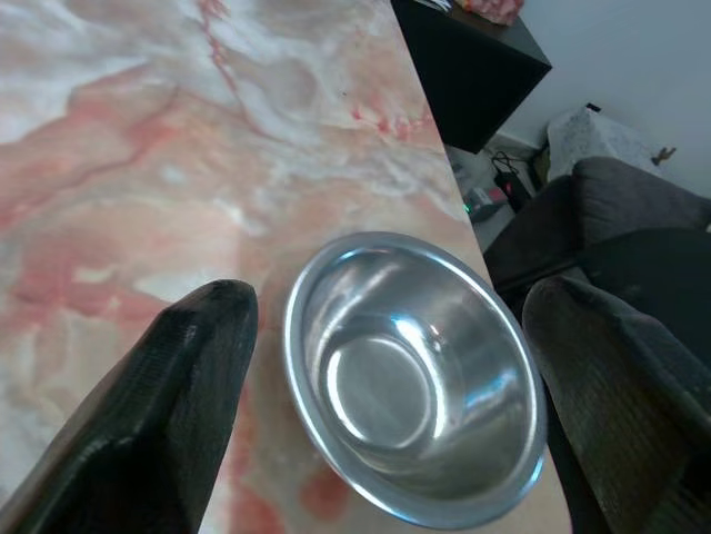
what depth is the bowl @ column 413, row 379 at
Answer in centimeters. 22.4 cm
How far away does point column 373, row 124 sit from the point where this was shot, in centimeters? 35.7 cm
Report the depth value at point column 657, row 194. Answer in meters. 1.033 m
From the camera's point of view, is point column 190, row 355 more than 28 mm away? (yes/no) Yes
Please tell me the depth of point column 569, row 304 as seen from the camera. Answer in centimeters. 8.7 cm
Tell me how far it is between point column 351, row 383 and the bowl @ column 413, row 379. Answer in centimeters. 3.4 cm
